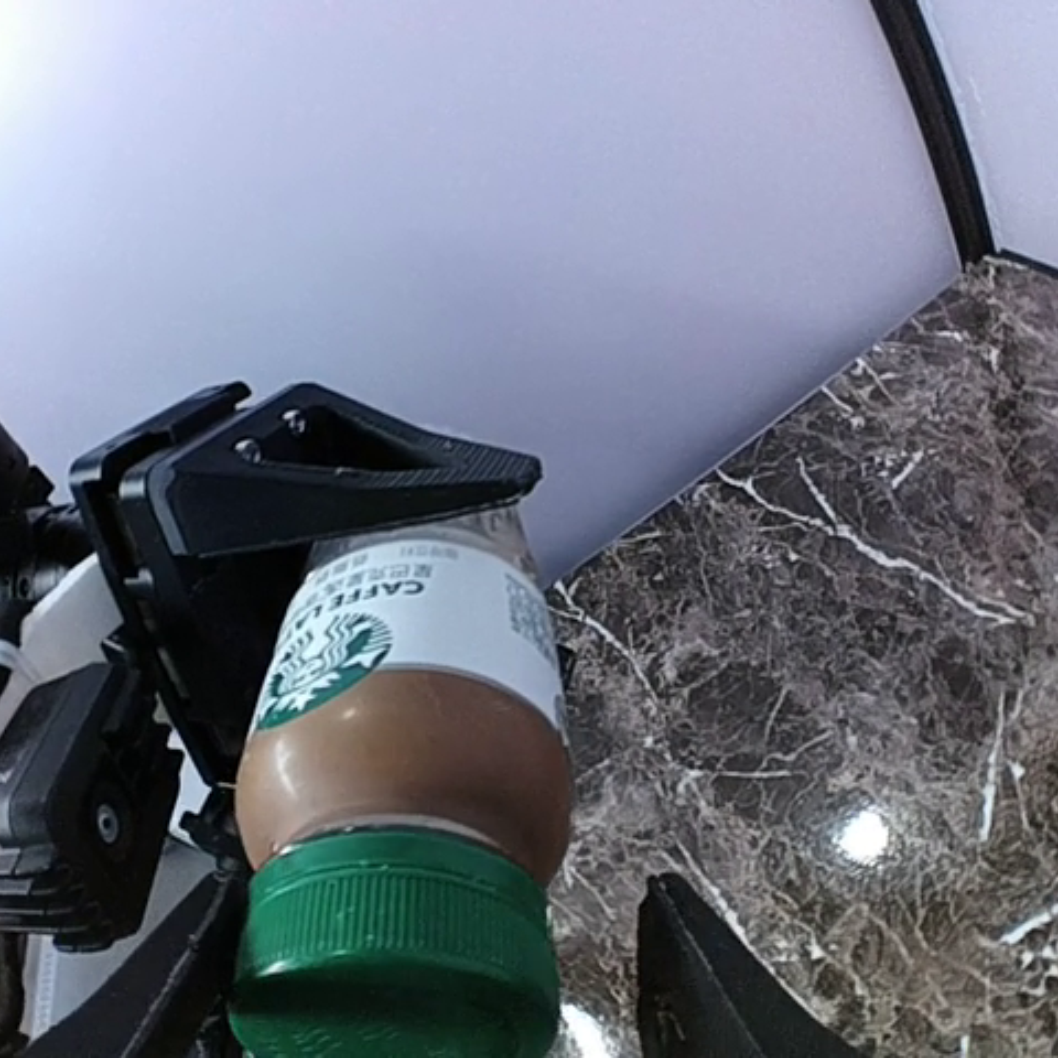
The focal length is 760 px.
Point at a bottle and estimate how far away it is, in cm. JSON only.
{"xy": [406, 792], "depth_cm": 8.8}
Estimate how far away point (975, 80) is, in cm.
44.0
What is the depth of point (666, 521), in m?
0.585
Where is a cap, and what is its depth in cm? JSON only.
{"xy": [391, 942], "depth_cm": 6.7}
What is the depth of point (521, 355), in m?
0.566
